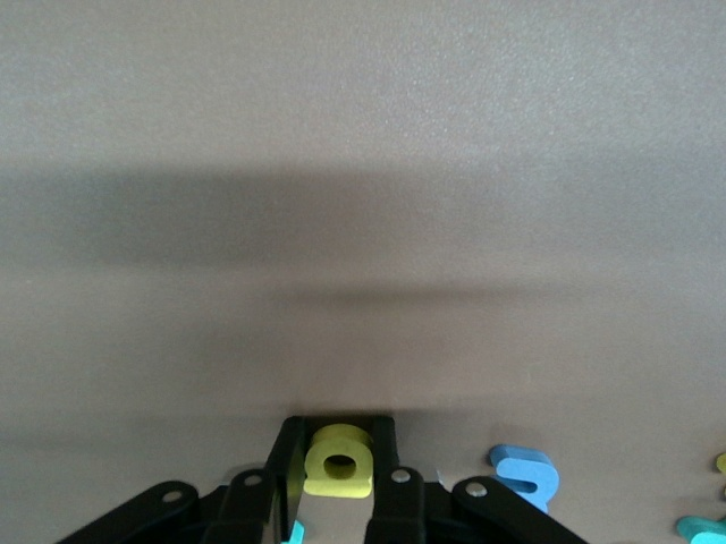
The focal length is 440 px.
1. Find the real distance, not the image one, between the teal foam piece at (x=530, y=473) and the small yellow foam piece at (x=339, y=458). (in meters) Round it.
I get 0.07 metres.
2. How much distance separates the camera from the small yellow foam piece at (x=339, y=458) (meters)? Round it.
The small yellow foam piece at (x=339, y=458) sits about 0.16 metres away.
